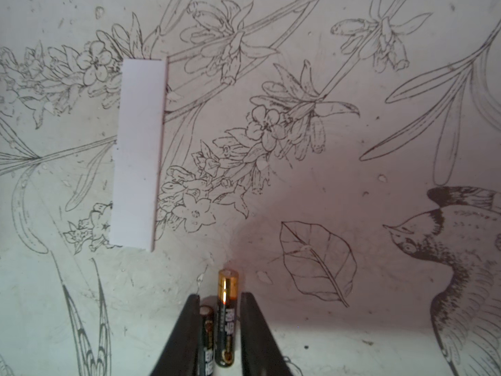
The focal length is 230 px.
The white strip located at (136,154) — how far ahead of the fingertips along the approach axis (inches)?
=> 2.2 inches.
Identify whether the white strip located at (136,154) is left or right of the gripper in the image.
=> Left.
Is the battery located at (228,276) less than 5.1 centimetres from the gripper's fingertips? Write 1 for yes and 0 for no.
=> 1
